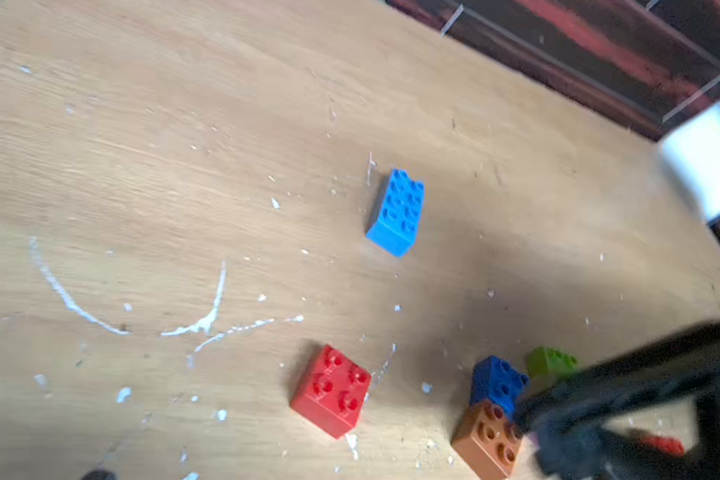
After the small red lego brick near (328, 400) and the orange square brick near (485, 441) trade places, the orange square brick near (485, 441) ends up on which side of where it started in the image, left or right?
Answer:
left
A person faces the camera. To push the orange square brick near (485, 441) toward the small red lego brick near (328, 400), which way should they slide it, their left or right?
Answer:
right
